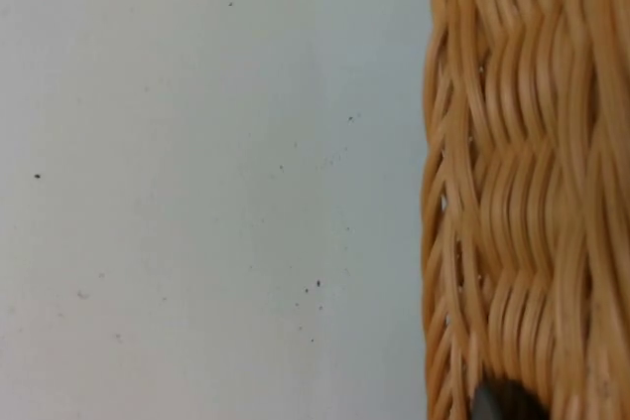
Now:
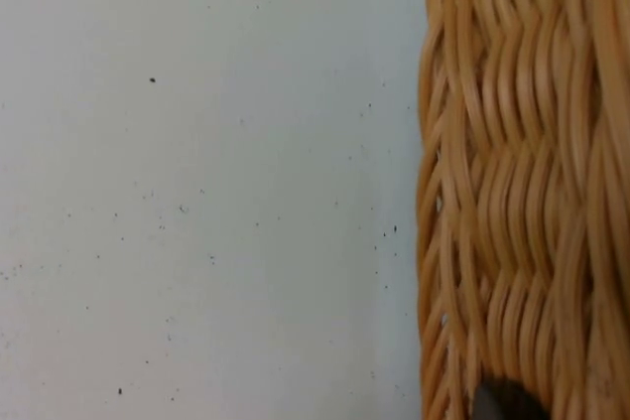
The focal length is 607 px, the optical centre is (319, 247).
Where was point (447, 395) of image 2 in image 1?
moved
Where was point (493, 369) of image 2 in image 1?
moved
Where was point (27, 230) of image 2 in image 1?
out of view
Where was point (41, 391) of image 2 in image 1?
out of view
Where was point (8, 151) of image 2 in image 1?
out of view
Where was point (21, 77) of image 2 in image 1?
out of view
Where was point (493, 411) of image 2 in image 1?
on the gripper
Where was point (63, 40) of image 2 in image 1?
out of view
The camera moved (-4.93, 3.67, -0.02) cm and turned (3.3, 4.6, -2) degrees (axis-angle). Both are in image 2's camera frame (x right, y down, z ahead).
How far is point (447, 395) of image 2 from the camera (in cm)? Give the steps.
In image 1: it moved, so can't triangulate
Estimated depth ≈ 14.6 cm
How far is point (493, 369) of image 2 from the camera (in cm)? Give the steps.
In image 1: it moved, so can't triangulate
Estimated depth ≈ 12.4 cm
